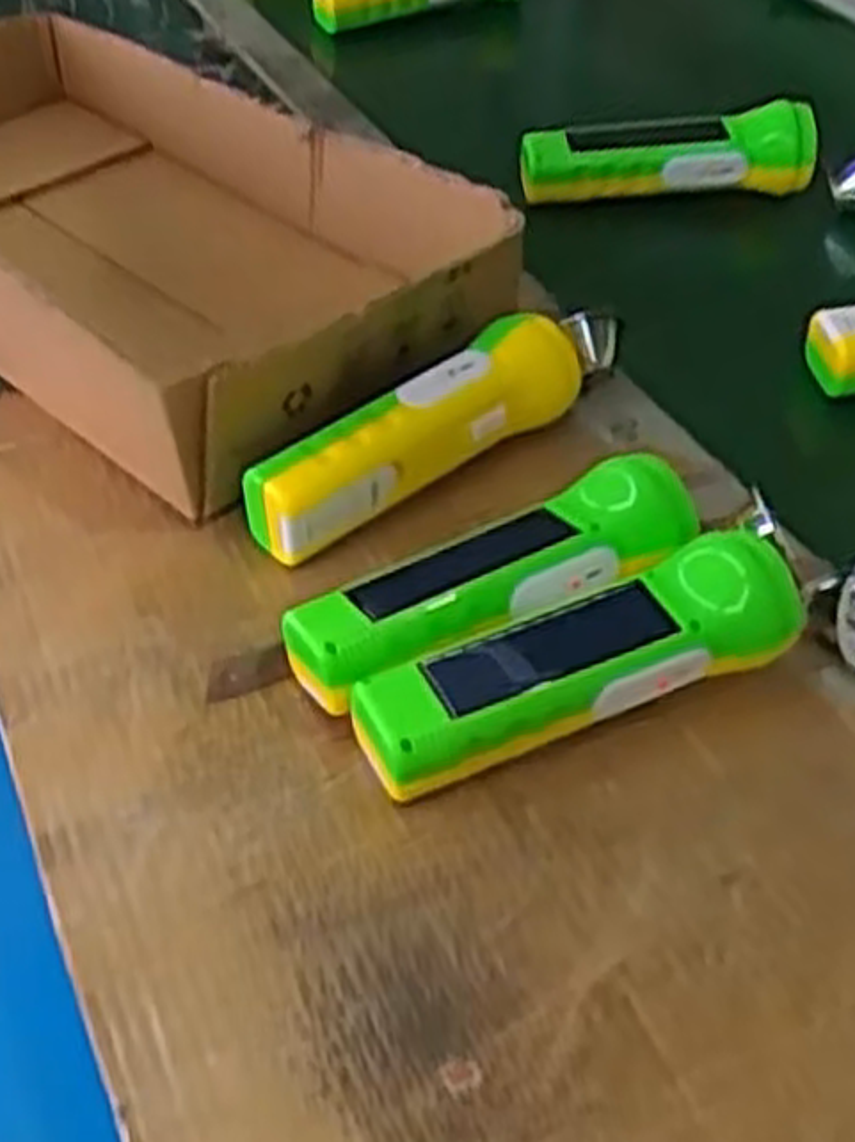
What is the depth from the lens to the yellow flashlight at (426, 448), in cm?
57.9
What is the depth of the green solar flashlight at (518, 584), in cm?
51.3
